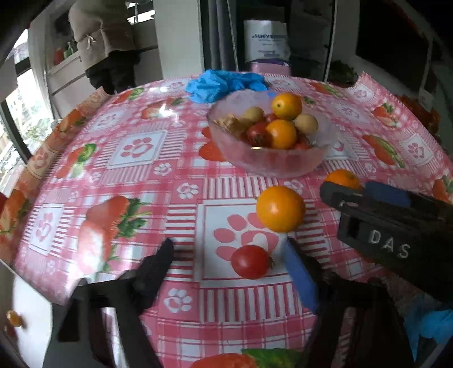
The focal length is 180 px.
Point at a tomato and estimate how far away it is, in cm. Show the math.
Pixel: (250, 261)
Endpoints: (230, 262), (271, 262)
Size in the image = 271 − 230 = 41 px
True size ≈ 2.5 cm
Depth = focal length × true size / size in the image = 180 × 2.5 / 41 = 11.0 cm
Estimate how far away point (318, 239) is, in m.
0.125
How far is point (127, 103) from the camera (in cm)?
31.7
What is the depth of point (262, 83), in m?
0.303
